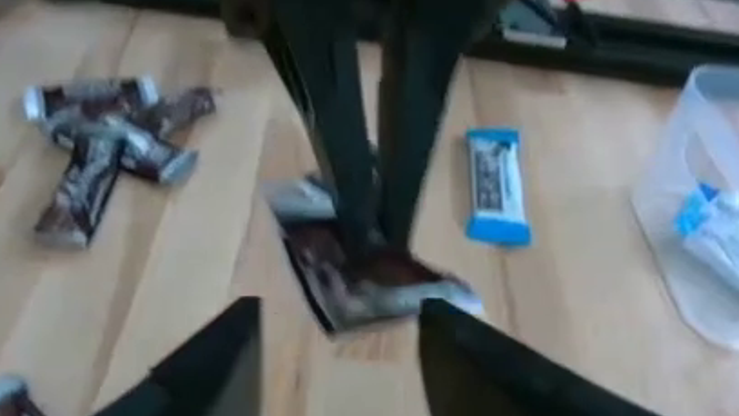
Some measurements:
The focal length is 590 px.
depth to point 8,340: 237 mm
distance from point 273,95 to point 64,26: 168 mm
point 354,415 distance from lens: 247 mm
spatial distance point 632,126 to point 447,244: 200 mm
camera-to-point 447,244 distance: 329 mm
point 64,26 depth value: 413 mm
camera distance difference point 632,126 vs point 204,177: 115 mm
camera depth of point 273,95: 397 mm
